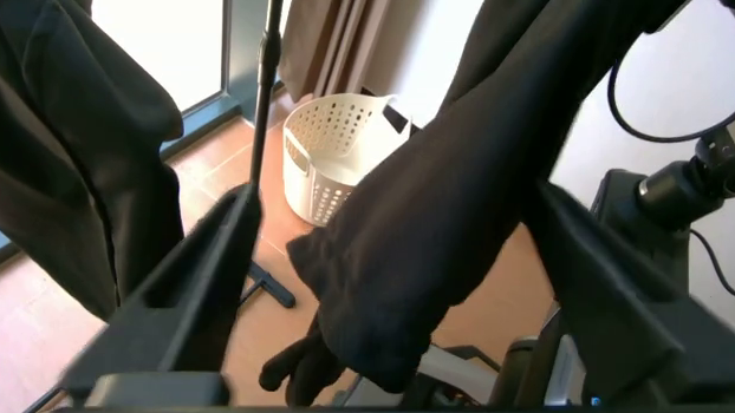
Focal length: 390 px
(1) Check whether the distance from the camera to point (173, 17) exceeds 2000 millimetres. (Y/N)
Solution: N.
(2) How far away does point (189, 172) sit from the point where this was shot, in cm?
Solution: 134.5 centimetres.
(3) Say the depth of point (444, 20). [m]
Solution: 1.356 metres.
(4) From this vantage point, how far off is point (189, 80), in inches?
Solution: 55.3 inches.
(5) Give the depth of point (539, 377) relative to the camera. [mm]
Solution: 423 millimetres.
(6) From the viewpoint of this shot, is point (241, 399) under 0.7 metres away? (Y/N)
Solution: N.
